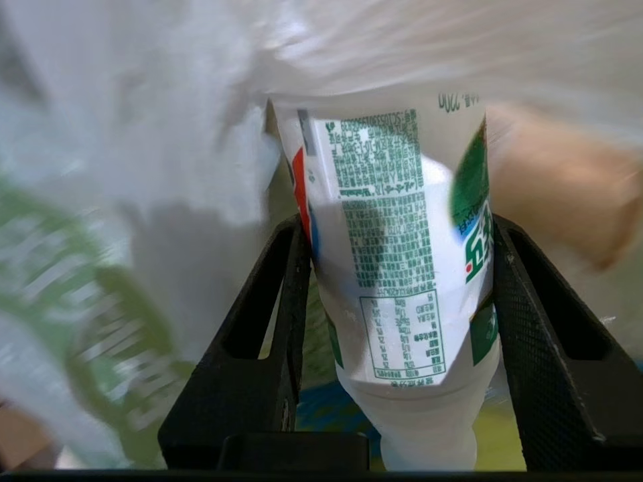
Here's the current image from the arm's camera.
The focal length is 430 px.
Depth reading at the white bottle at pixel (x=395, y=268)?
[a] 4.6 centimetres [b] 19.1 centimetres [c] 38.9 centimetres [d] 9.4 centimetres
d

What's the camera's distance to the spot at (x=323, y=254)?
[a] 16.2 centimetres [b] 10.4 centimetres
b

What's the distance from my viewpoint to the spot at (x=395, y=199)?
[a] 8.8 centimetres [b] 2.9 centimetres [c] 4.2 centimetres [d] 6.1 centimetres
a

